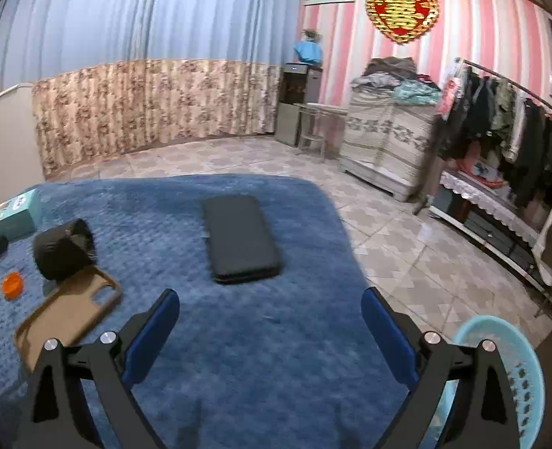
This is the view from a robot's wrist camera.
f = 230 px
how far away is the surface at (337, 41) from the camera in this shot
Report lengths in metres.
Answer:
Depth: 2.042 m.
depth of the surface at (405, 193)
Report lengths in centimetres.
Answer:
Around 173.5 cm.
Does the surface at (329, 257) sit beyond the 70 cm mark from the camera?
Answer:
No.
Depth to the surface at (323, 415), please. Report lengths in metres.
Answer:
0.132 m, roughly.
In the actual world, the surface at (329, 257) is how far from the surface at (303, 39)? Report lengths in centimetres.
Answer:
Looks like 306.8 cm.
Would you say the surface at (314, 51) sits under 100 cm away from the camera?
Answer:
No.
